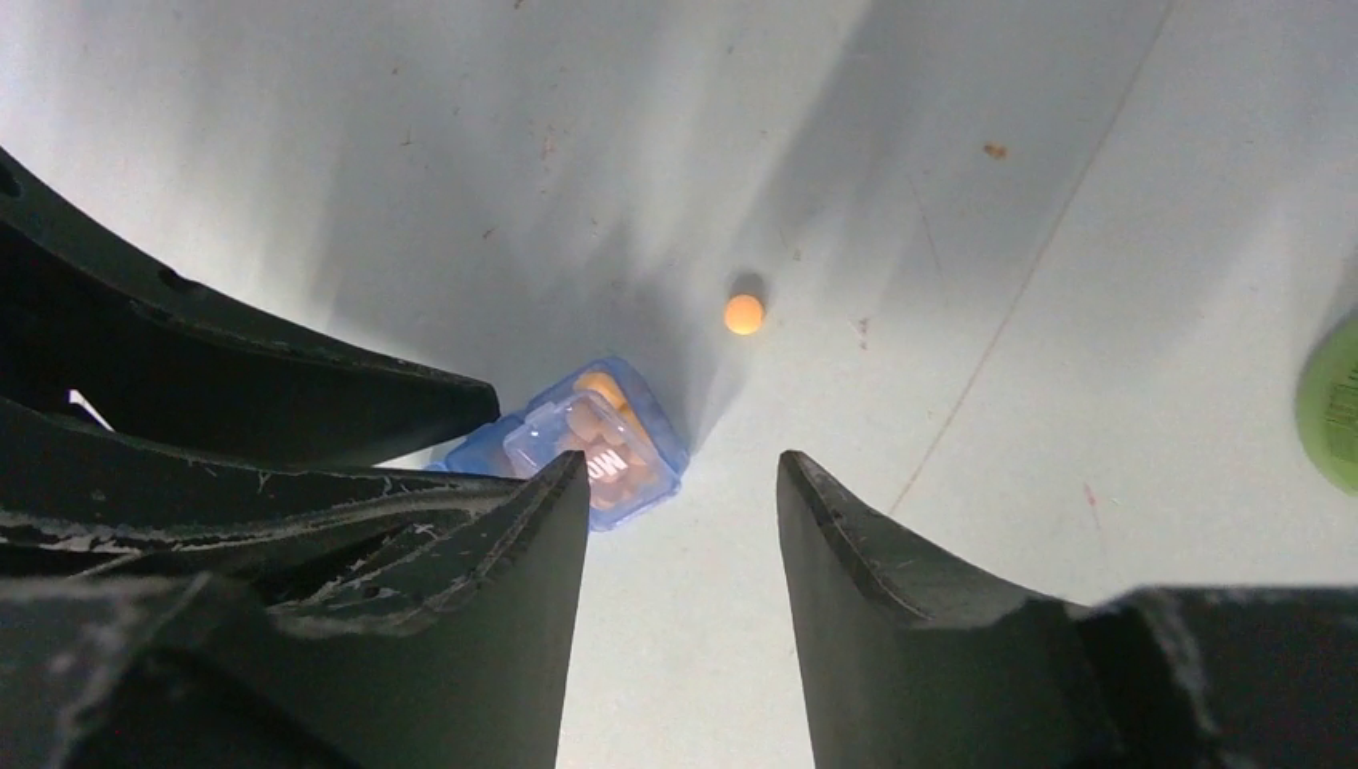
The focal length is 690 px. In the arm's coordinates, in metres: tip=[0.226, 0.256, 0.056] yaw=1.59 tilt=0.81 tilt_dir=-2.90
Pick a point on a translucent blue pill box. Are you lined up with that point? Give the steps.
Translucent blue pill box: at (596, 415)
Spot straight below the gripper: (718, 433)
Gap right in the picture ≈ -0.026 m
Gap up in the picture ≈ 0.007 m
Picture right, in the arm's axes = (cos(yaw), sin(yaw)) = (cos(1.59), sin(1.59)) = (-0.019, 1.000)
Picture up, in the arm's axes = (-sin(yaw), cos(yaw)) = (-1.000, -0.019)
Move = gap right * picture right + gap up * picture up = -0.026 * (-0.019, 1.000) + 0.007 * (-1.000, -0.019) = (-0.007, -0.026) m
Goal = tip + move = (0.226, 0.256) + (-0.007, -0.026) = (0.219, 0.230) m
Length of the move = sqrt((-0.007)^2 + (-0.026)^2) = 0.027 m
Lined up (within 0.02 m)? 0.027 >= 0.02, so no
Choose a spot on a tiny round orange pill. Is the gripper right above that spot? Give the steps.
Tiny round orange pill: at (742, 308)
Spot straight below the gripper: (718, 433)
Gap right in the picture ≈ 0.008 m
Gap up in the picture ≈ 0.034 m
Picture right, in the arm's axes = (cos(yaw), sin(yaw)) = (cos(1.59), sin(1.59)) = (-0.019, 1.000)
Picture up, in the arm's axes = (-sin(yaw), cos(yaw)) = (-1.000, -0.019)
Move = gap right * picture right + gap up * picture up = 0.008 * (-0.019, 1.000) + 0.034 * (-1.000, -0.019) = (-0.034, 0.007) m
Goal = tip + move = (0.226, 0.256) + (-0.034, 0.007) = (0.192, 0.263) m
Length of the move = sqrt((-0.034)^2 + 0.007^2) = 0.035 m
Lined up (within 0.02 m)? 0.035 >= 0.02, so no
